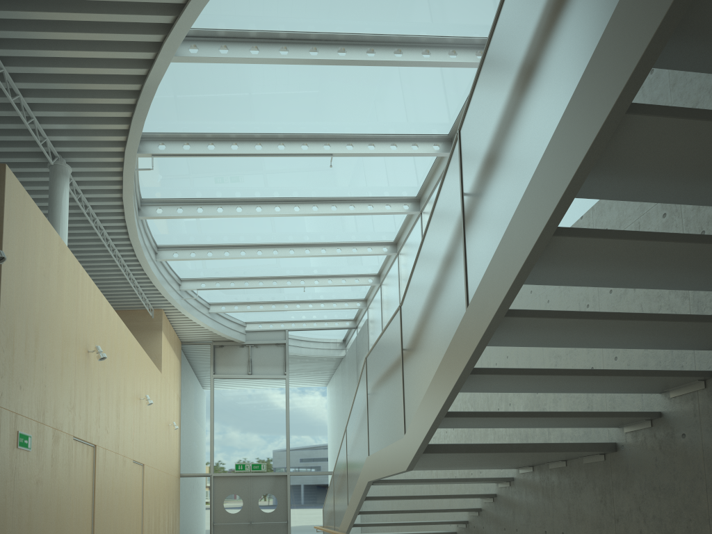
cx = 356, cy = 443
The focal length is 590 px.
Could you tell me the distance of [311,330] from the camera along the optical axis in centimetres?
1627

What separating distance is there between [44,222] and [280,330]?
10.4 meters

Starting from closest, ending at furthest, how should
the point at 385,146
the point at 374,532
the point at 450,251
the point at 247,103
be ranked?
the point at 450,251
the point at 247,103
the point at 385,146
the point at 374,532

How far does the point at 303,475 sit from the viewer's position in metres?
15.8

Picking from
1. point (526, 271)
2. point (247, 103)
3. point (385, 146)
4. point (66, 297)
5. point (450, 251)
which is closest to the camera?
point (526, 271)

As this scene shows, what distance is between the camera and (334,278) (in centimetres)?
1296

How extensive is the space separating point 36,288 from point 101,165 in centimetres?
241

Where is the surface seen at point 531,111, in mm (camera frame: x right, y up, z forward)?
(674, 1275, 2266)

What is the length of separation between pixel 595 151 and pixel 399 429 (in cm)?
281

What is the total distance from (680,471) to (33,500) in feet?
17.6

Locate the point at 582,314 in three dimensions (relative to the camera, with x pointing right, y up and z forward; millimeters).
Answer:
(1064, 607, 2777)

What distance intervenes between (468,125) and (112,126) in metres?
5.04

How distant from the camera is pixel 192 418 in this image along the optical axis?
1550 cm

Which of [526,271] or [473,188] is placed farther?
[473,188]

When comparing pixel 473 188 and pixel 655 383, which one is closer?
pixel 473 188

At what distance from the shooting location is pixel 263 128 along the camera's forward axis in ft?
24.5

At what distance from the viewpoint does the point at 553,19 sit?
82.4 inches

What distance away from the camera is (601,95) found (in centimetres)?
177

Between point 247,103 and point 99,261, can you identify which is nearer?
point 247,103

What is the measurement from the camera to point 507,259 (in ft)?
8.04

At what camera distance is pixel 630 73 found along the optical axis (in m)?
1.63

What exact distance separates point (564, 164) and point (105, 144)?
254 inches

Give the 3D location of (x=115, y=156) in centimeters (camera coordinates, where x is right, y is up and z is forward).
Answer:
(-284, 339, 698)
